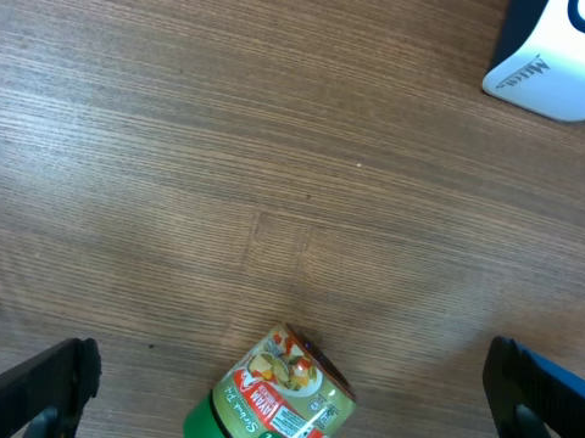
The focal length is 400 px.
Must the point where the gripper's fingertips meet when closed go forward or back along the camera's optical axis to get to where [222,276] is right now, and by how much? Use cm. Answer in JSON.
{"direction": "forward", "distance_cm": 16.8}

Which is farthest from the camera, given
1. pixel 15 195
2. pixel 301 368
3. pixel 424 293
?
pixel 424 293

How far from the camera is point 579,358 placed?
30.4 centimetres

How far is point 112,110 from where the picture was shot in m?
0.252

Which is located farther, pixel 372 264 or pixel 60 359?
pixel 372 264

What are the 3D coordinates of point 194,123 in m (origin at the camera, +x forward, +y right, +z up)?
(0.259, -0.064, 0.063)

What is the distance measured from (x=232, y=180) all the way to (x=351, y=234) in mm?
90

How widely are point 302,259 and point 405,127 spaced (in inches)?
4.65

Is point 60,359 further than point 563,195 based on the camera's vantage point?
No

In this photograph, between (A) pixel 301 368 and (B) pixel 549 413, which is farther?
(A) pixel 301 368

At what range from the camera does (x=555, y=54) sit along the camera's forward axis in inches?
9.17

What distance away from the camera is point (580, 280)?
30.3 centimetres

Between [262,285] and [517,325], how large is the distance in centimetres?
19.4

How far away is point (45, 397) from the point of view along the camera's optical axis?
0.078m

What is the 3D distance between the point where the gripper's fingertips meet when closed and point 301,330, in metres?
0.182

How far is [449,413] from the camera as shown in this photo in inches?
11.39

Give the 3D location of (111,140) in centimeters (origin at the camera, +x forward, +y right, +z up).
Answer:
(25.2, -11.6, 5.0)

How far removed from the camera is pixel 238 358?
266 millimetres

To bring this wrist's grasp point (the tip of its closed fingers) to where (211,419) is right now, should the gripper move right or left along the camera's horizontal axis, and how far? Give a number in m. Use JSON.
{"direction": "left", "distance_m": 0.042}

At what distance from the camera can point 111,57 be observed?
0.251 meters

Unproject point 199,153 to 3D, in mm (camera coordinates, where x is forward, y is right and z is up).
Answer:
(260, -61, 43)

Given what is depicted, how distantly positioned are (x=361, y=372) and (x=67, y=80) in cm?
27.6

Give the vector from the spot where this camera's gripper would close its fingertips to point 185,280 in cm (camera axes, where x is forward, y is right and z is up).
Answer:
(16.5, -6.8, -0.7)

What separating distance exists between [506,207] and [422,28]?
0.144m

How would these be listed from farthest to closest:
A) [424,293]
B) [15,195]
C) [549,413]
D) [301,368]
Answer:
[424,293] → [15,195] → [301,368] → [549,413]

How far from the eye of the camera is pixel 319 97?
27.1 cm

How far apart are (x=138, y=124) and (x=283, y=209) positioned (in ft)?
0.359
